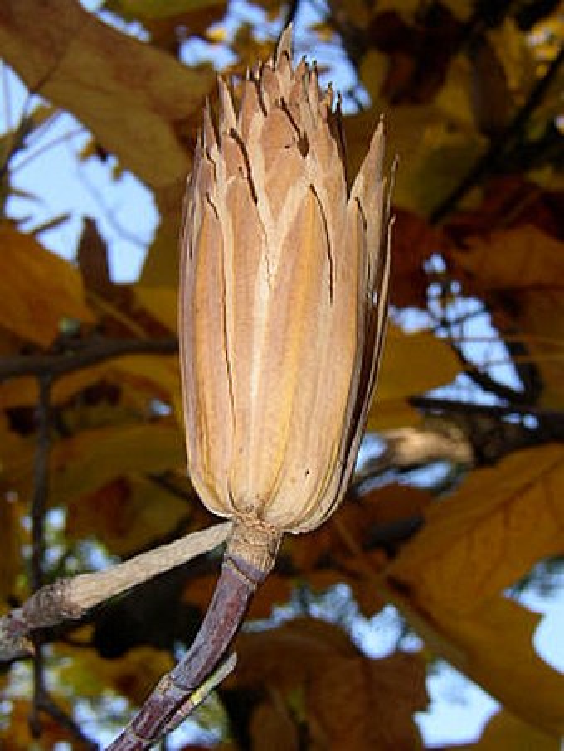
How far from the camera would you say the thin branch @ x=40, y=534 is?
Answer: Roughly 34.7 centimeters.
